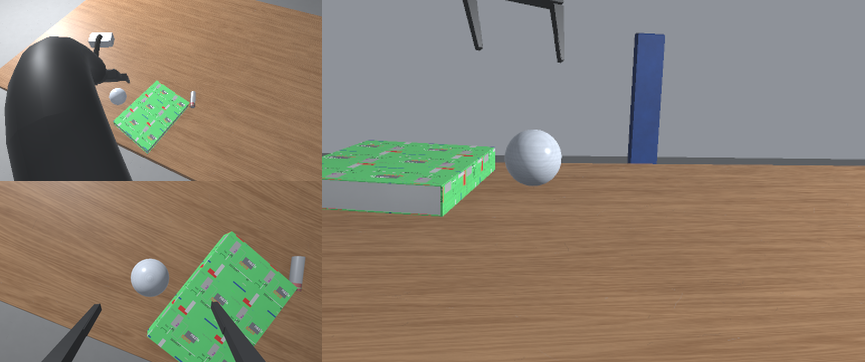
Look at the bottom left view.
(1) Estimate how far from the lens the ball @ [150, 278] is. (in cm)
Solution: Approximately 22.6 centimetres.
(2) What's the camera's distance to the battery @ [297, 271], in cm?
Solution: I'd say 29.6 centimetres.
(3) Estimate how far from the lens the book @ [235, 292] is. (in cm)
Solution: Approximately 27.4 centimetres.
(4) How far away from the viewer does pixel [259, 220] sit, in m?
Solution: The depth is 0.311 metres.
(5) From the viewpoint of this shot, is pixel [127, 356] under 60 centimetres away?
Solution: no
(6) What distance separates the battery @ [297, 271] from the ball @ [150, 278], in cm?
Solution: roughly 29.9 centimetres
